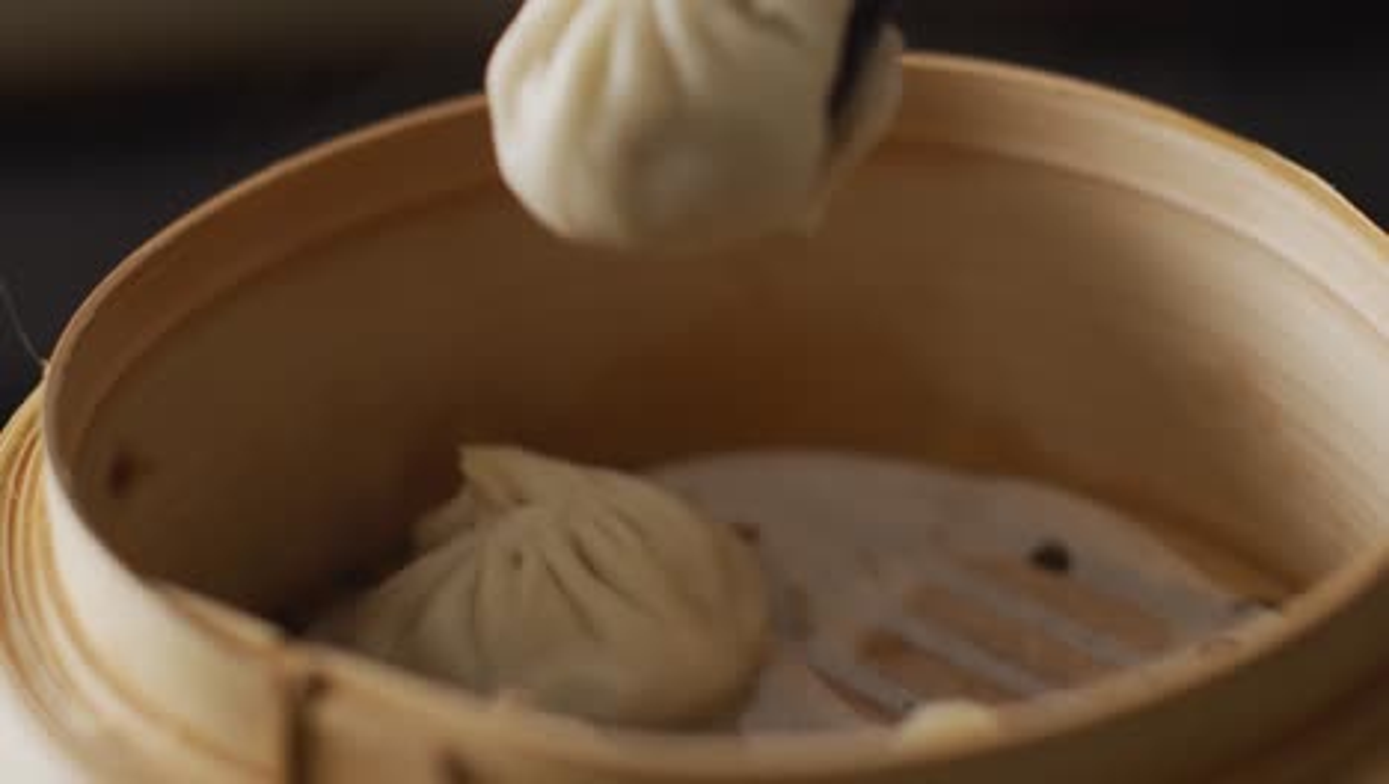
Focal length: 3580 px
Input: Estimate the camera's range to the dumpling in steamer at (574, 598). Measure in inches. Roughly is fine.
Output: About 18in
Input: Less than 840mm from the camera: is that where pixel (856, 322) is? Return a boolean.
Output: True
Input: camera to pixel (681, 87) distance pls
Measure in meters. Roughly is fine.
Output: About 0.38m
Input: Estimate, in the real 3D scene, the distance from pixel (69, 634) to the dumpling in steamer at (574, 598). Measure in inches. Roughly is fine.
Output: About 3in
